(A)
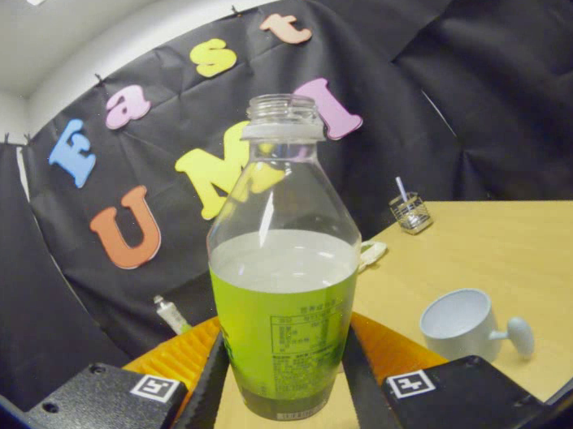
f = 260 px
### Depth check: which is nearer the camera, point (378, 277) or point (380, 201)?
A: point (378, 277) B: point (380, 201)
A

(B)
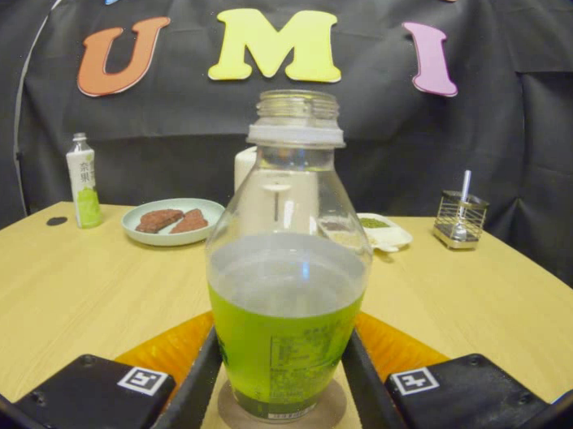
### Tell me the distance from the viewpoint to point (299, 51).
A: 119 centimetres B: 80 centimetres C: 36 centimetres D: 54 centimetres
D

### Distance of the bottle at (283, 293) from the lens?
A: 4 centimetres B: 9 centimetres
B

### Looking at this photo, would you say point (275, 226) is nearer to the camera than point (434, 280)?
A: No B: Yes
B

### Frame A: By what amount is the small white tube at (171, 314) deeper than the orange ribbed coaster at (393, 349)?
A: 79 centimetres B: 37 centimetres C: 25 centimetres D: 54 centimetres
D

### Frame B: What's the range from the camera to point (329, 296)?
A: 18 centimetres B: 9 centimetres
B

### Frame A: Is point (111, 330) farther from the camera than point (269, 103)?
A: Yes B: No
A

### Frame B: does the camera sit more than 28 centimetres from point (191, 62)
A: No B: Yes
B

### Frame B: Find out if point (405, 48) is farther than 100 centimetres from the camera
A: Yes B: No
B

